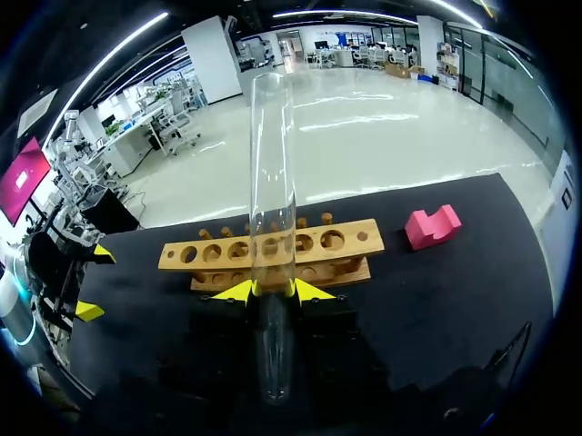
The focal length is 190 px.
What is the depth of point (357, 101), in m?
2.67
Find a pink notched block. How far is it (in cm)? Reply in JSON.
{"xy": [427, 231], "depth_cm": 19.1}
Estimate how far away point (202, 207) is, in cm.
161.0
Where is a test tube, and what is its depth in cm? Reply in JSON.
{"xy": [267, 250], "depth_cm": 9.2}
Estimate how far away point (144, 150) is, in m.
3.06
